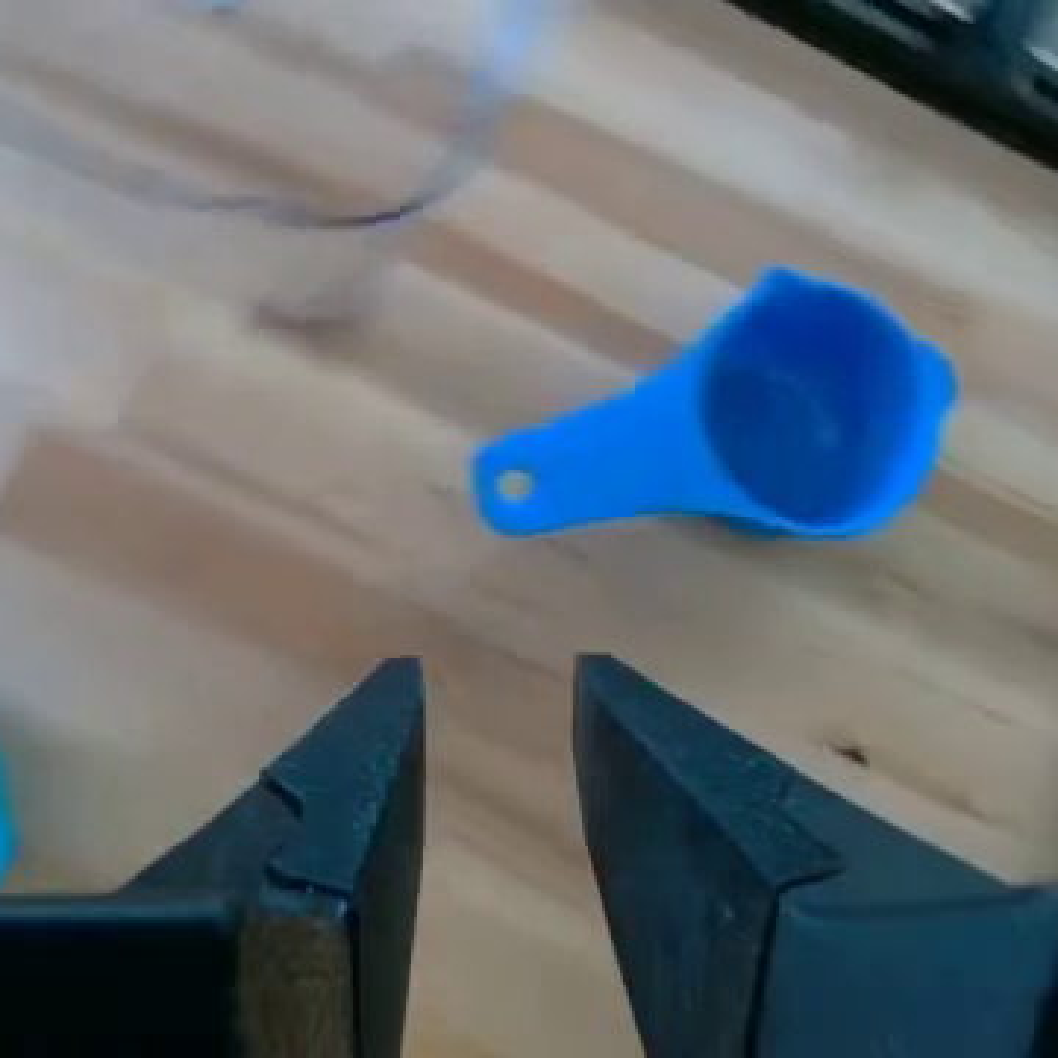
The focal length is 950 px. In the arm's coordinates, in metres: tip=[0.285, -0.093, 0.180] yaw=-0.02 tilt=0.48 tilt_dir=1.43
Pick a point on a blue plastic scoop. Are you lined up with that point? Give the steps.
Blue plastic scoop: at (768, 430)
Spot straight below the gripper: (414, 663)
Offset right in the image ≈ 0.119 m
Offset up in the image ≈ 0.078 m
Image right, in the arm's axes = (cos(yaw), sin(yaw)) = (cos(-0.02), sin(-0.02)) = (1.000, -0.020)
Image up, in the arm's axes = (-sin(yaw), cos(yaw)) = (0.020, 1.000)
Move = offset right * image right + offset up * image up = 0.119 * (1.000, -0.020) + 0.078 * (0.020, 1.000) = (0.121, 0.076) m
Goal = tip + move = (0.285, -0.093) + (0.121, 0.076) = (0.406, -0.017) m
Length of the move = sqrt(0.121^2 + 0.076^2) = 0.143 m
Lined up (within 0.02 m)? 0.143 >= 0.02, so no
